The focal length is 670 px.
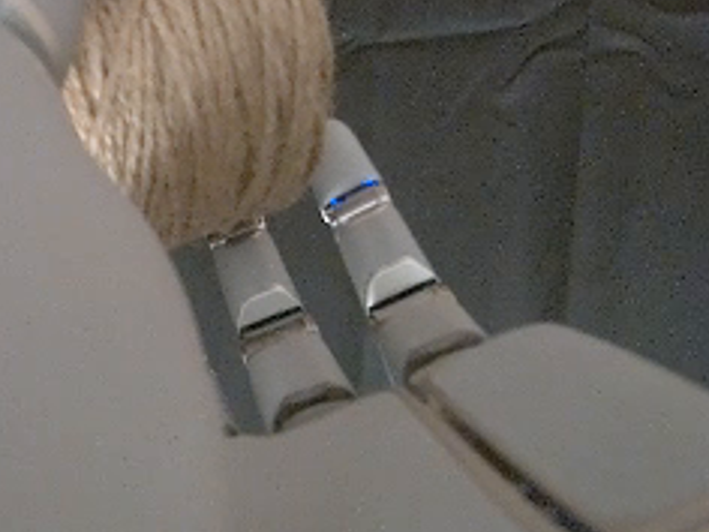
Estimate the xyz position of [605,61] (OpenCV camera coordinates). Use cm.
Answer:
(12.1, -9.9, 42.3)

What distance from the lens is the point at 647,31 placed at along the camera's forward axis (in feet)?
1.397

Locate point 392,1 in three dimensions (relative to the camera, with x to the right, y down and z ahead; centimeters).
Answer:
(1.7, -15.0, 45.1)

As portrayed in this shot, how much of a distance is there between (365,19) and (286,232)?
0.438 feet

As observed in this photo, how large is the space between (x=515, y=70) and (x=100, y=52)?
353 millimetres

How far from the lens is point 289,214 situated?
425 millimetres

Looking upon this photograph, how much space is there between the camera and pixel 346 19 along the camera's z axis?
0.452 meters

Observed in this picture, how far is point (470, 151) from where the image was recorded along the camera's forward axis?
1.368 feet

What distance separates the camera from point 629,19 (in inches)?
16.87

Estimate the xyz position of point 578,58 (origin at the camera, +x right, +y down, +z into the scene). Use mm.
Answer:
(109, -102, 425)

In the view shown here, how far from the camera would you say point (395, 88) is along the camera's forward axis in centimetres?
43.4

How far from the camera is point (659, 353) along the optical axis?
1.241 ft

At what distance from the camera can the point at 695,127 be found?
40.6 centimetres

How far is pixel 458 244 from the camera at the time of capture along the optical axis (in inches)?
15.95

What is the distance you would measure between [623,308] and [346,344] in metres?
0.129

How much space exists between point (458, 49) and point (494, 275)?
127mm
